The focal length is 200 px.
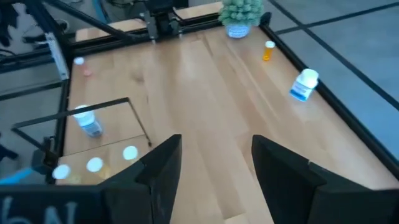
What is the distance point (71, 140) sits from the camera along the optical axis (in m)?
0.53

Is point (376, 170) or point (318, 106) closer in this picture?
point (376, 170)

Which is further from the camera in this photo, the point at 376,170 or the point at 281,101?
the point at 281,101

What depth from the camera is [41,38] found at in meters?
2.09

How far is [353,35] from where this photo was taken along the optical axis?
2127mm

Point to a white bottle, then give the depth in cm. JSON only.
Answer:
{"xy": [305, 84], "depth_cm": 53.1}

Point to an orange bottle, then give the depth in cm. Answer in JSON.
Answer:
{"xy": [268, 51], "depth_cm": 64.7}

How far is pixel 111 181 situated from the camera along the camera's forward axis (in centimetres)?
6.0

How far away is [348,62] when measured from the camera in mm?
1875

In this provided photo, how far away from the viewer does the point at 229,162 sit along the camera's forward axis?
47.1 centimetres

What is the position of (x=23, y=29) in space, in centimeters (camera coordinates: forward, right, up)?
(211.3, -187.0, 86.6)

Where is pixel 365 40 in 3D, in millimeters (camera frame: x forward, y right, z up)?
(2069, 1741, 725)

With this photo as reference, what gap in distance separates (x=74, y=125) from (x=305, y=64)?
2.351ft

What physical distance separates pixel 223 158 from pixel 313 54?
195.1 centimetres

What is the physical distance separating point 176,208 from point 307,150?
1.091ft

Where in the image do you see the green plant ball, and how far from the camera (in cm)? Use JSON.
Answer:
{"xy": [242, 13], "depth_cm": 66.2}

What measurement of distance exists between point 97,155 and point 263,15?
29.54 inches

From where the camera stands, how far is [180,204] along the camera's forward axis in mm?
420

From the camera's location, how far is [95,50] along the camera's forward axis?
2.419 feet

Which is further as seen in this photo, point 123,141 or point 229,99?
point 229,99
